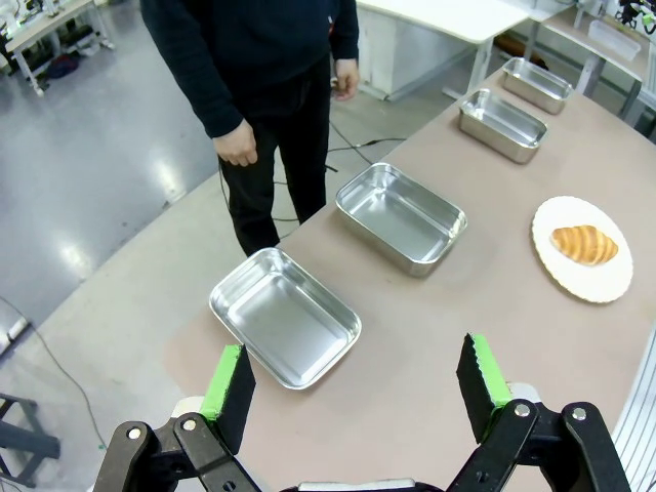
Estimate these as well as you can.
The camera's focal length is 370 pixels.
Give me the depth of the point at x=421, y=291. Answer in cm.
53.4 cm
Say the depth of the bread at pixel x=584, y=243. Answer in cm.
52.6 cm
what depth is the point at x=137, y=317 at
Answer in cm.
150.3 cm
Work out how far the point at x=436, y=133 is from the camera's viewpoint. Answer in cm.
72.5 cm
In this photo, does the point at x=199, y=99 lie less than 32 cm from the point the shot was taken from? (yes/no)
No
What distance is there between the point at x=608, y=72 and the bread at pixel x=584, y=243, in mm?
3606 mm
